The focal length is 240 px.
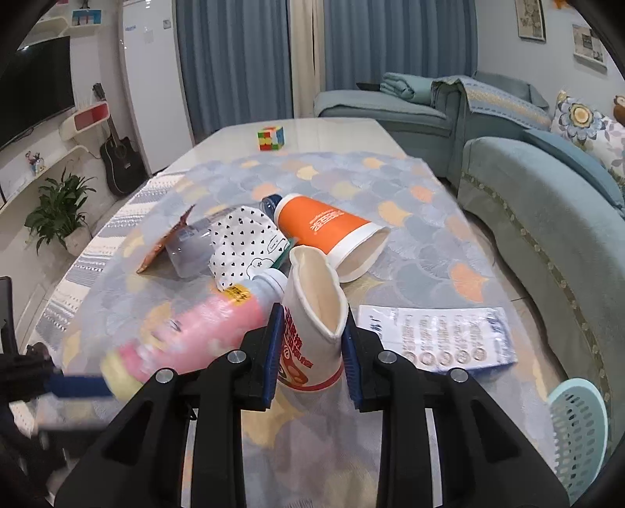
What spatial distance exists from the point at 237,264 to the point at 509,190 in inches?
37.68

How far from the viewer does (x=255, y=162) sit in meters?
0.496

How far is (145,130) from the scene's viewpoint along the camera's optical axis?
1.384m

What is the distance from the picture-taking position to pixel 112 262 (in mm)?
287

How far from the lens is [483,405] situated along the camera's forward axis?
49 mm

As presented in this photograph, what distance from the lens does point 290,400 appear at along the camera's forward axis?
15.7 centimetres

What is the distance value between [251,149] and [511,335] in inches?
27.55

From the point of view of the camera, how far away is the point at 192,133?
1.715 m

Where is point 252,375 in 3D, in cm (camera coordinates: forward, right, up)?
(7.3, -2.1, -4.1)

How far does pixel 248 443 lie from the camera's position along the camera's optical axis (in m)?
0.129

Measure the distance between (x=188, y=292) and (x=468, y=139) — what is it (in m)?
1.254

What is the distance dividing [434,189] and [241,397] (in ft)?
1.412

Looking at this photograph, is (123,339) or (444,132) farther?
(444,132)

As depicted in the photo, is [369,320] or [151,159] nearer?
[369,320]

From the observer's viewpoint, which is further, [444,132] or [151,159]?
[151,159]

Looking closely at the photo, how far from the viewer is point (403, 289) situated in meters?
0.231

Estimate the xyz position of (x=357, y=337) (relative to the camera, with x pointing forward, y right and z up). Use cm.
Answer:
(9.3, 1.8, -3.4)
